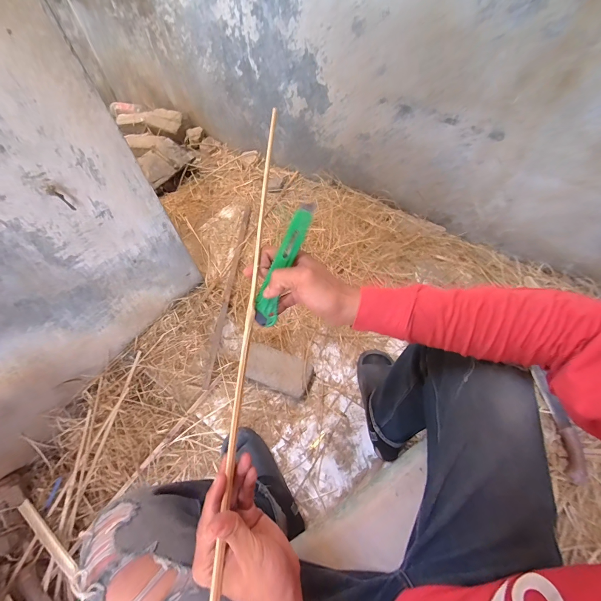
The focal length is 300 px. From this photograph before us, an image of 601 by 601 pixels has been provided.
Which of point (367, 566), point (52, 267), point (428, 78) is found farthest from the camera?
point (428, 78)

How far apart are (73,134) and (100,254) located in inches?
10.52

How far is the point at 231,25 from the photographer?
3.588 ft

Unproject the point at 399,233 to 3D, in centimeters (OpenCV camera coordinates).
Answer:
(38.8, -26.3, 117.4)

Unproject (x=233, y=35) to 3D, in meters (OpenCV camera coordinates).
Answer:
(-0.248, -0.986, 1.120)

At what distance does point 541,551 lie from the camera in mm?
382

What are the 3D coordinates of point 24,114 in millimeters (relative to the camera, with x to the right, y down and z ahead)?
(-470, -318, 513)

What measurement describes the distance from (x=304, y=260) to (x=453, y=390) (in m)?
0.28

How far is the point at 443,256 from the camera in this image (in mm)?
1127

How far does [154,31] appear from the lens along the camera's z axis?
1.31 metres

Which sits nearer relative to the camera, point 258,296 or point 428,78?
point 258,296

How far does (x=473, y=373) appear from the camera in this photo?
0.40 m

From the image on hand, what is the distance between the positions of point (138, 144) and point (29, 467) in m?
1.48

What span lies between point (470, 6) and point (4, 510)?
176.8 centimetres

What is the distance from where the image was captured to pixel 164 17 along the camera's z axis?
122.6 centimetres

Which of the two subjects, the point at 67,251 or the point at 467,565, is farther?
the point at 67,251

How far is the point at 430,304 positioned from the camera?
0.34 m

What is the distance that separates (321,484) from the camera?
2.588ft

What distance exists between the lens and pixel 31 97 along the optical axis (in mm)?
510

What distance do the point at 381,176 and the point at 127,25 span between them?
1347 millimetres

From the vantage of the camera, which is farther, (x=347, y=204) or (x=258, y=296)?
(x=347, y=204)

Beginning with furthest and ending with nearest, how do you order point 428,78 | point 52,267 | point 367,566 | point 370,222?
point 370,222
point 428,78
point 52,267
point 367,566

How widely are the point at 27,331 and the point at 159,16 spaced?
135.4 centimetres
